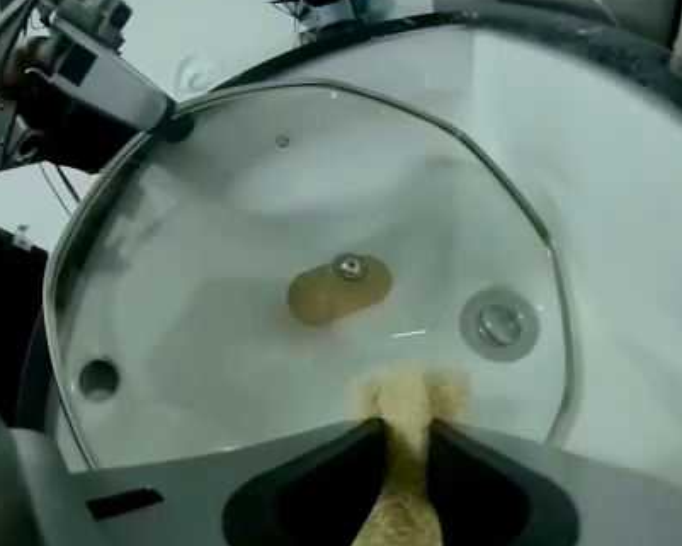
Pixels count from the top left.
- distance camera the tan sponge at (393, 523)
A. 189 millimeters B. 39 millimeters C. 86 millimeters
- C
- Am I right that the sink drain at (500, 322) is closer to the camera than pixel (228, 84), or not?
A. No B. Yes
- B
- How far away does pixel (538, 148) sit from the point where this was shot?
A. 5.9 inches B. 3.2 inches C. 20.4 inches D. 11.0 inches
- A
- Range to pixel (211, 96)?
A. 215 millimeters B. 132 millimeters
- A
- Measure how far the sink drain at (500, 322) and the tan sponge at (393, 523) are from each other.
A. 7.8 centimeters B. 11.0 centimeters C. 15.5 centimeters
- C
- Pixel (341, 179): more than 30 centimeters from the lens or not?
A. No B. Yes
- A
